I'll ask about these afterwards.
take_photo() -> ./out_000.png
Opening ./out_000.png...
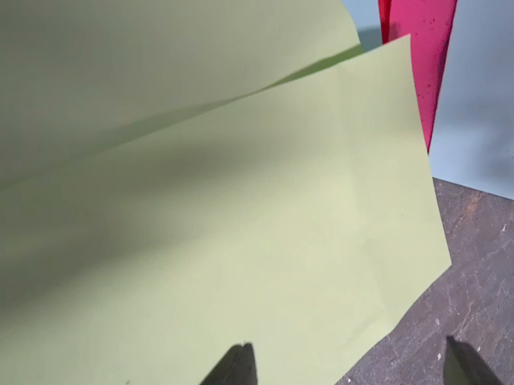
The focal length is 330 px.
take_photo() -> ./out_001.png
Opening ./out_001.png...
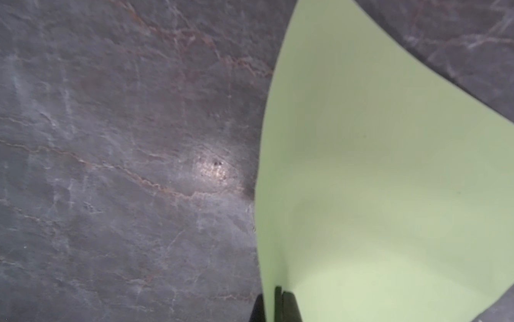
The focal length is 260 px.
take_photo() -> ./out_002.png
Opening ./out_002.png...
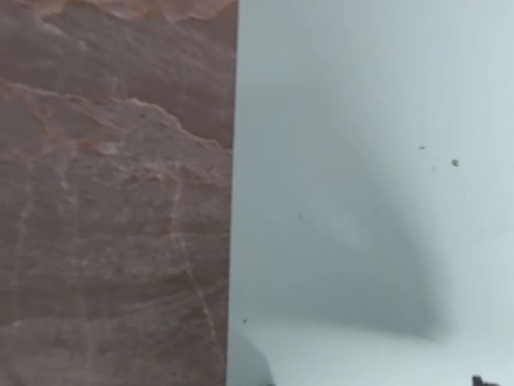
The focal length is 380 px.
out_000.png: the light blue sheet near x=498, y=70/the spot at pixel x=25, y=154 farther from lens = The light blue sheet near x=498, y=70
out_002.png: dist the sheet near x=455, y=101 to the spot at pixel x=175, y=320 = 87 millimeters
